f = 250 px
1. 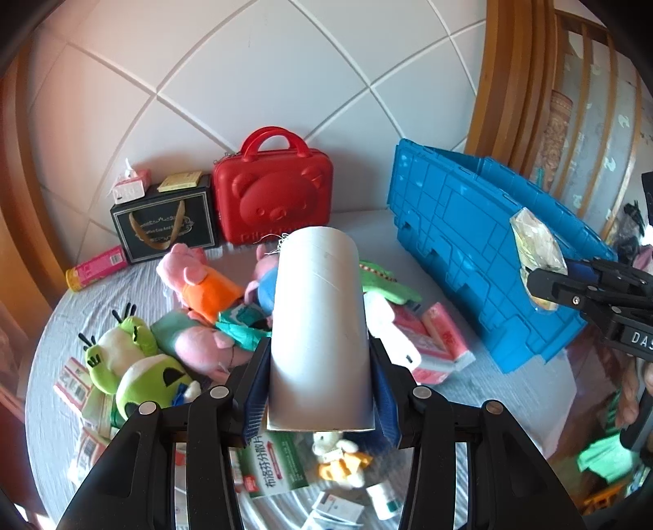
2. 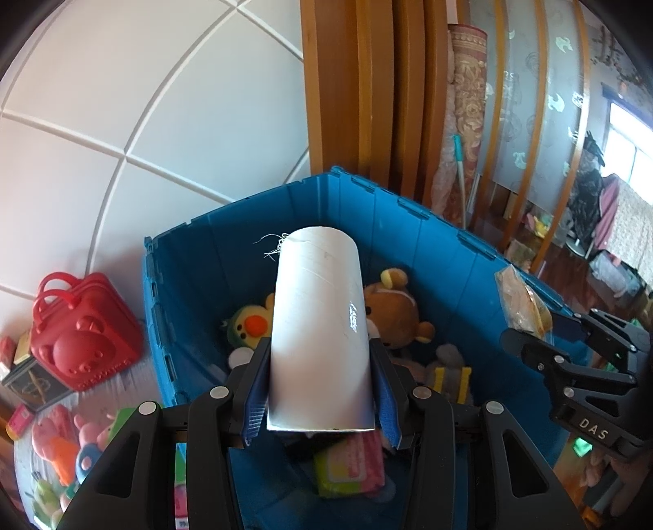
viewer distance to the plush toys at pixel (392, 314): 0.392m.
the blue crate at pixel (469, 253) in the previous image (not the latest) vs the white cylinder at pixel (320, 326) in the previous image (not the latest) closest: The white cylinder.
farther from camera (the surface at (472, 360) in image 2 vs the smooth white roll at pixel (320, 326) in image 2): The surface at (472, 360) in image 2.
